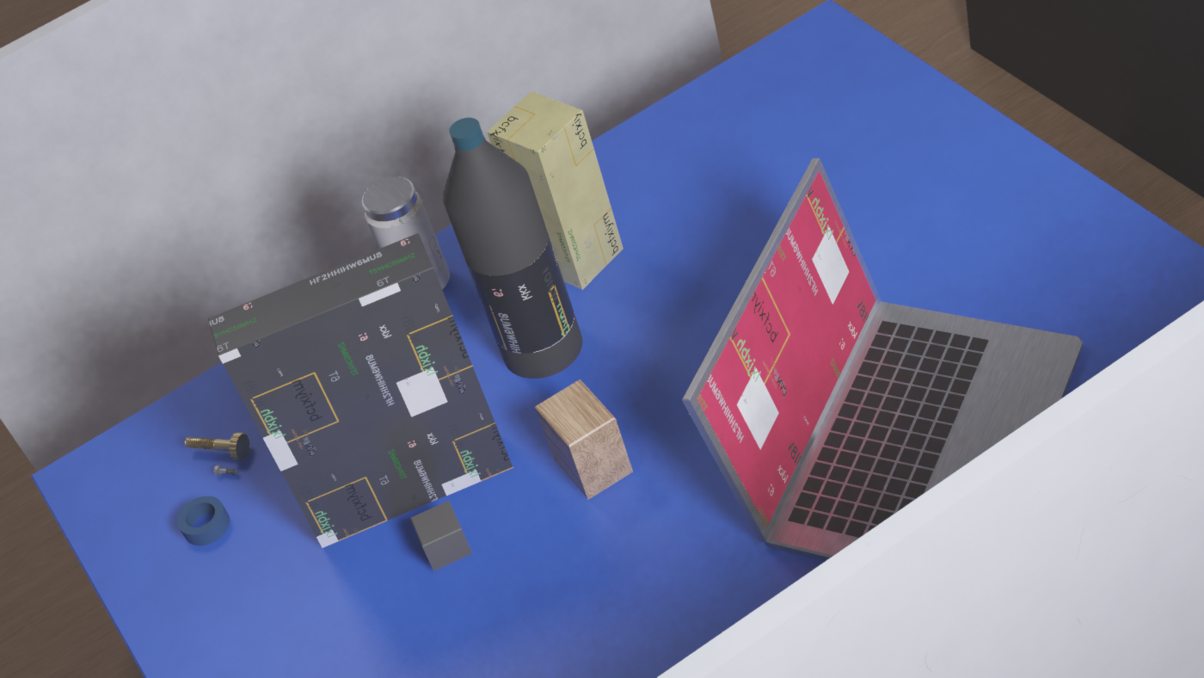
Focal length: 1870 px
[INFO] pixel x=608, y=503 distance from viewpoint (m): 1.83
[INFO] camera depth of the laptop at x=854, y=386 (m): 1.84
[INFO] pixel x=15, y=415/the bolt at x=233, y=445 closer to camera: bolt at x=233, y=445
